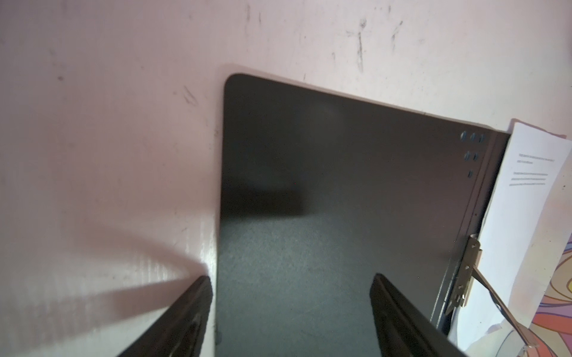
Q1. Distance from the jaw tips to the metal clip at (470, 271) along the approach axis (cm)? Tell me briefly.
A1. 8.8 centimetres.

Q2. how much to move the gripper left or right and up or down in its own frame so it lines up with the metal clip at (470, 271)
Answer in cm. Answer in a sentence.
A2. The gripper should go 20.4 centimetres right and 9.9 centimetres down.

